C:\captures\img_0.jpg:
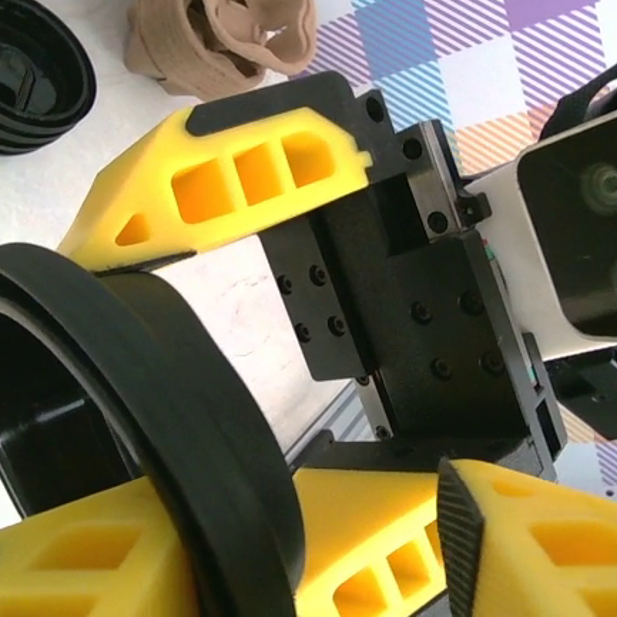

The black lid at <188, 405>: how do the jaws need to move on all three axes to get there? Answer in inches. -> 0.7 inches left, 1.1 inches up, 0.5 inches back
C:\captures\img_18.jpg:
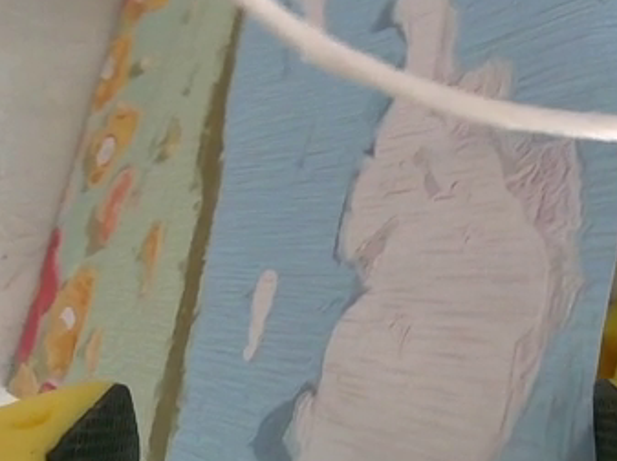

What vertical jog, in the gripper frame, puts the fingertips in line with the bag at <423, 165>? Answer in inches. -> 0.5 inches up
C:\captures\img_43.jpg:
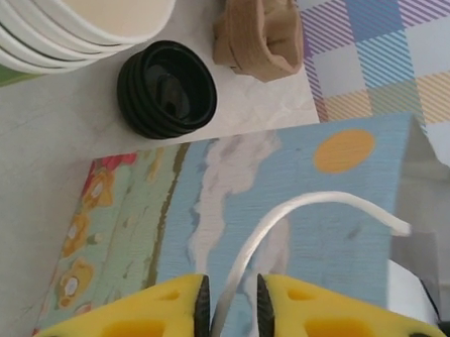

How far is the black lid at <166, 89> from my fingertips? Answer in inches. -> 12.0 inches
